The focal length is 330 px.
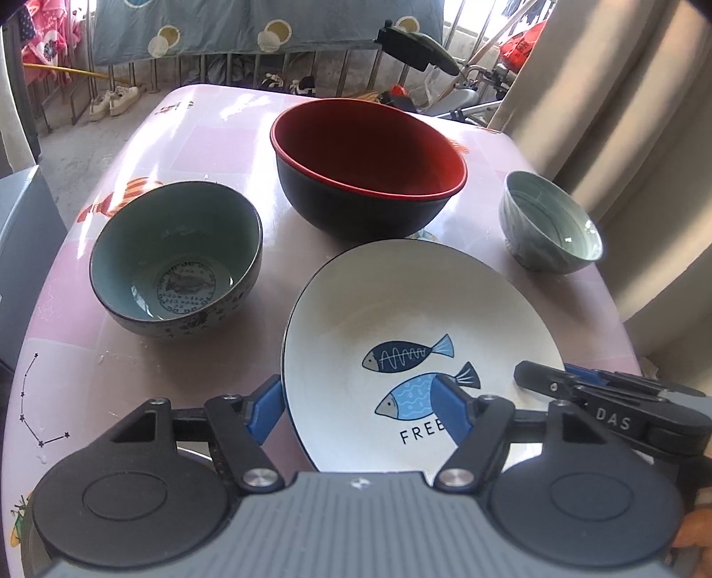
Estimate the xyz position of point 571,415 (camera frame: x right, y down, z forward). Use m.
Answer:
(0.063, 0.033, 0.079)

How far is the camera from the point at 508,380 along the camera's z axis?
203 millimetres

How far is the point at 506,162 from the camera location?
0.439m

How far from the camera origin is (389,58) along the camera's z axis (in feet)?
4.421

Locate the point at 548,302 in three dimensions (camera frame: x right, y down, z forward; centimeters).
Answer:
(19.4, -0.1, 29.6)

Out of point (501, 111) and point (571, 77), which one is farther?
point (501, 111)

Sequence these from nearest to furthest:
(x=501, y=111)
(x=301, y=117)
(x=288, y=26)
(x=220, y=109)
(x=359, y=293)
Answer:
1. (x=359, y=293)
2. (x=301, y=117)
3. (x=220, y=109)
4. (x=501, y=111)
5. (x=288, y=26)

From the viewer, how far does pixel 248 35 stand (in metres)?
1.143

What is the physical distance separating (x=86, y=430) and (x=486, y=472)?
219 millimetres

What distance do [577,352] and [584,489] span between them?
0.284 m

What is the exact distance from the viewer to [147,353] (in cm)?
18.4

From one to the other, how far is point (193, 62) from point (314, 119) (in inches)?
66.87

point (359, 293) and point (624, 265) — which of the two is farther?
point (624, 265)

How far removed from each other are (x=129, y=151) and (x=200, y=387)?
294mm

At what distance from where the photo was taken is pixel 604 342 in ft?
0.945

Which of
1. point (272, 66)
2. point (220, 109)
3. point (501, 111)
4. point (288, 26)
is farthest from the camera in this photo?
point (272, 66)

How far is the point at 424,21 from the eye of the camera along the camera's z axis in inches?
43.82

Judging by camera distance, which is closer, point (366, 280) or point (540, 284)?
point (366, 280)

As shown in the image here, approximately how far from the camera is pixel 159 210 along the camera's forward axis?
0.638 feet

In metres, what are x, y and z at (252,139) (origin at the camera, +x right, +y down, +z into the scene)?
(-0.118, -0.185, 0.330)

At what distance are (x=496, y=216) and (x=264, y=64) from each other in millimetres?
1605

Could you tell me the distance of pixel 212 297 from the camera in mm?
213

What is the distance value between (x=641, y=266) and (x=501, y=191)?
62.4 centimetres
